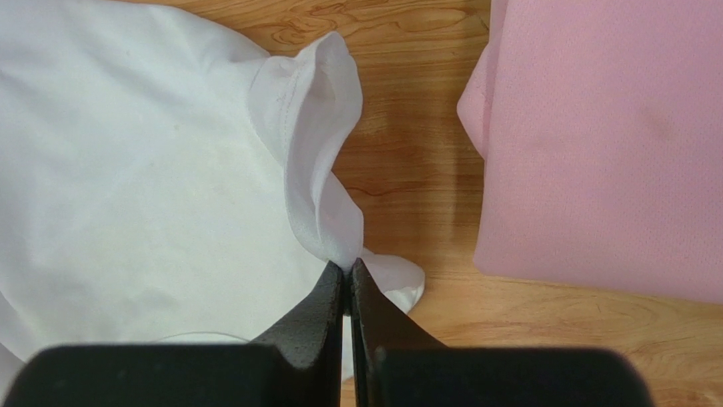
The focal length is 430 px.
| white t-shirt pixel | (x=111, y=164) |
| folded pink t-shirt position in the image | (x=631, y=134) |
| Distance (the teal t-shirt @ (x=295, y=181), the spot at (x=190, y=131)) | not in view |
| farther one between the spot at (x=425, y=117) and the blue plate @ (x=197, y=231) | no blue plate in view |
